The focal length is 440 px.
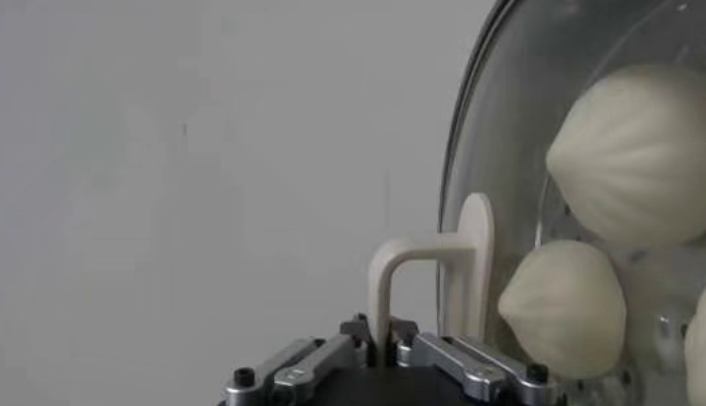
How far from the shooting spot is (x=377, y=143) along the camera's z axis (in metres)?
0.48

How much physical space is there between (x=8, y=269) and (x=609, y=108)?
0.56 m

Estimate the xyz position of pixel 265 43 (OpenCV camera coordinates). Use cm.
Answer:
(-9.1, -16.6, 46.7)

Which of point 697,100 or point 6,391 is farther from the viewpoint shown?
point 6,391

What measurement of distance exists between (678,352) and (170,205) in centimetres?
44.4

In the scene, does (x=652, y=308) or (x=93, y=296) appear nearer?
(x=652, y=308)

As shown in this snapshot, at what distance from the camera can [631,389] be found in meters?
0.22

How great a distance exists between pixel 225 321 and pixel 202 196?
0.14 meters

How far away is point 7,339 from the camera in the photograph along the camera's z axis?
466 mm

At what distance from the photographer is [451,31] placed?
1.560ft

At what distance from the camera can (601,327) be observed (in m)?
0.21

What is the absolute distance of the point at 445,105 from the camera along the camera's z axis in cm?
47.9

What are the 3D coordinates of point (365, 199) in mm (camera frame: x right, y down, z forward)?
(13, -3, 480)

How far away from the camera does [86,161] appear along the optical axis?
1.513ft

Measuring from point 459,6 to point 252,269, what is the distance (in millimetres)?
357

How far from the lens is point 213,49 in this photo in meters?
0.46

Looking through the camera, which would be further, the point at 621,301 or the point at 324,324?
the point at 324,324

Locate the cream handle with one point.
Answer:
(469, 269)
